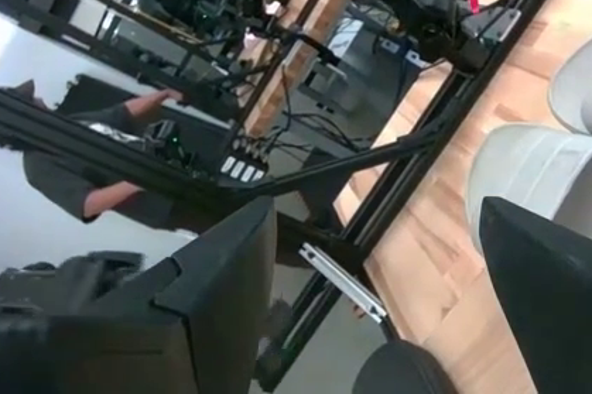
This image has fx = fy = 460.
delta to the black slide seen at (400, 370) (gripper frame): 0.030m right, 0.226m down and 0.161m forward
